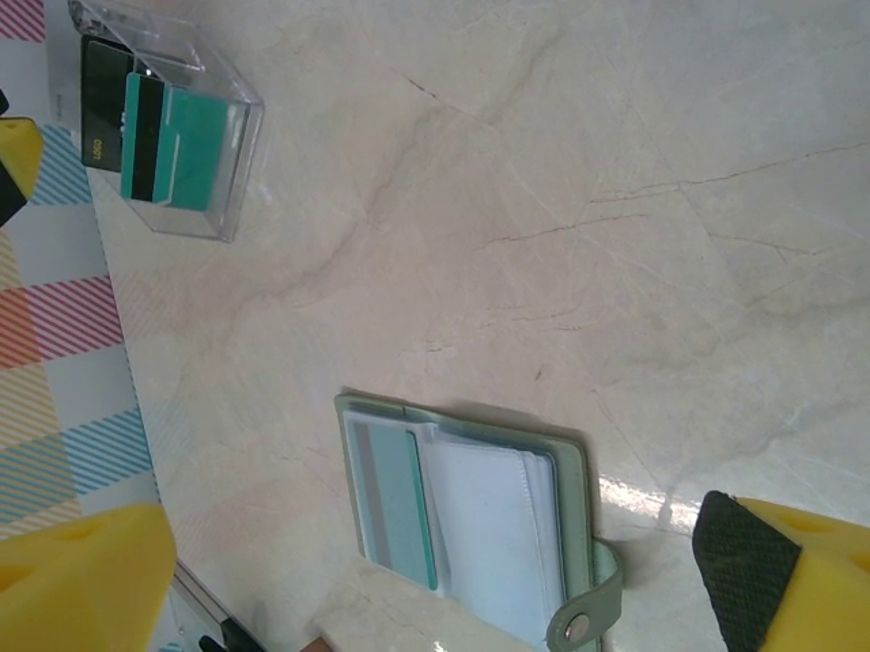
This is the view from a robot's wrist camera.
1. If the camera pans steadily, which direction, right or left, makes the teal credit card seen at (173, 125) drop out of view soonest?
Right.
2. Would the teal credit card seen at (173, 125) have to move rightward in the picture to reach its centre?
Yes.
